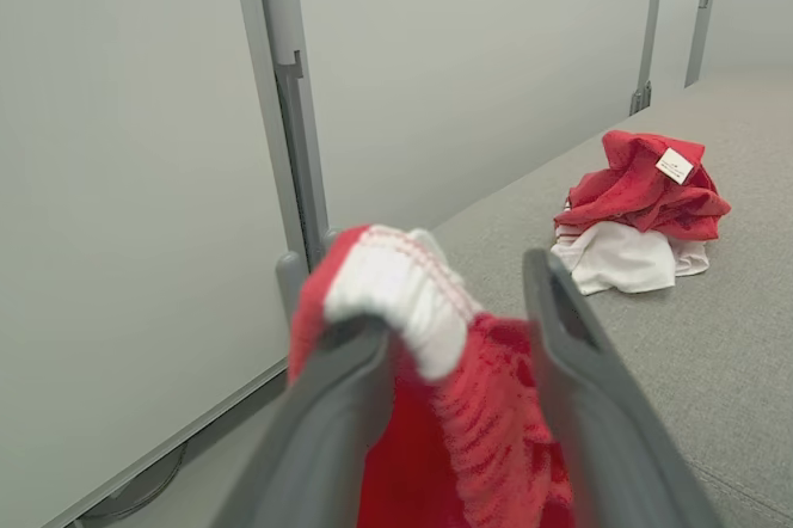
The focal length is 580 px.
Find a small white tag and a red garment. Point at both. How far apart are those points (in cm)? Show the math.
Small white tag: pixel (671, 163), depth ≈ 47.7 cm
Red garment: pixel (629, 192), depth ≈ 49.8 cm
Gap in the image plane ≈ 3.7 cm
Depth gap = 49.8 - 47.7 = 2.1 cm
Total distance = sqrt(gap in the image plane^2 + depth gap^2) = sqrt(3.7^2 + 2.1^2) = 4.3 cm
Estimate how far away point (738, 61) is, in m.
1.41
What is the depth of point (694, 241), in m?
0.54
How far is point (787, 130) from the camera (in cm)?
80.9
